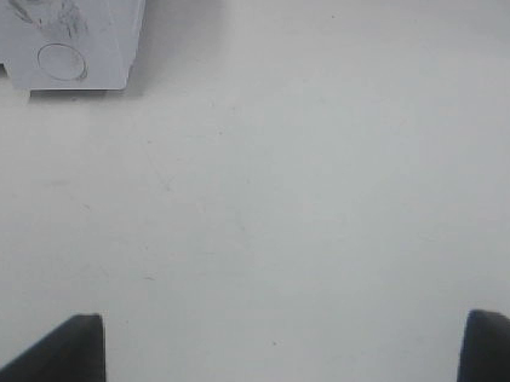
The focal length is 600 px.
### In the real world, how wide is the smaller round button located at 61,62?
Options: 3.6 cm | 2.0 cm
3.6 cm

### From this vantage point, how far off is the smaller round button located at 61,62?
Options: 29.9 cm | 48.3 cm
48.3 cm

